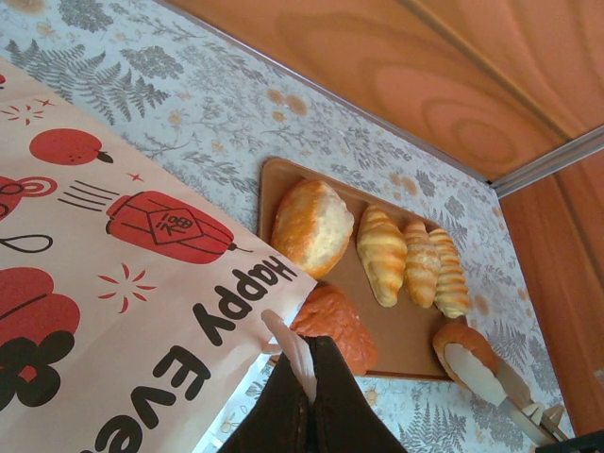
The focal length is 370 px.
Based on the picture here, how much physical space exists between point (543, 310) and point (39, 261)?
0.928m

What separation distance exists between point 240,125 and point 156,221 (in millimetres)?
349

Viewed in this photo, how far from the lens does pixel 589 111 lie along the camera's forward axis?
2.491 ft

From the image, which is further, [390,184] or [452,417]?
[390,184]

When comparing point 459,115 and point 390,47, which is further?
point 459,115

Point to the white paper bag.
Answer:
(114, 312)

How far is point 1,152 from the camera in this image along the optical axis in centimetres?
17.1

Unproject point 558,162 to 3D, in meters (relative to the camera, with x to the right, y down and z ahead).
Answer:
(0.601, -0.148, 0.856)

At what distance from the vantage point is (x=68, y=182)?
17.3 cm

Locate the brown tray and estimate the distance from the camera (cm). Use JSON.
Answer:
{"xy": [406, 330], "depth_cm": 51.3}

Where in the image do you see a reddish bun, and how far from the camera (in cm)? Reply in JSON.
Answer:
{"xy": [330, 322], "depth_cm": 38.7}

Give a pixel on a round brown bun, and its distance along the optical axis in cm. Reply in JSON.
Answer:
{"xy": [453, 338], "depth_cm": 50.7}

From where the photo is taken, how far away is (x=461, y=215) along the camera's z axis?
2.496ft

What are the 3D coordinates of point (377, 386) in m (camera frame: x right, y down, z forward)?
(0.091, 0.196, 0.447)

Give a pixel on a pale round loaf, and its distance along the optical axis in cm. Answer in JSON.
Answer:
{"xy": [311, 226], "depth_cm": 41.2}

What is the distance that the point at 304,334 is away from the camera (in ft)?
1.216

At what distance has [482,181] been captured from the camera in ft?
2.954

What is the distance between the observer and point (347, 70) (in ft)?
2.175

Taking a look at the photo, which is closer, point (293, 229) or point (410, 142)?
point (293, 229)

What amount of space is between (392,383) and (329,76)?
520 mm

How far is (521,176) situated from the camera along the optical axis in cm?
91.5

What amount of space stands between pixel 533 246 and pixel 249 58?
759 millimetres
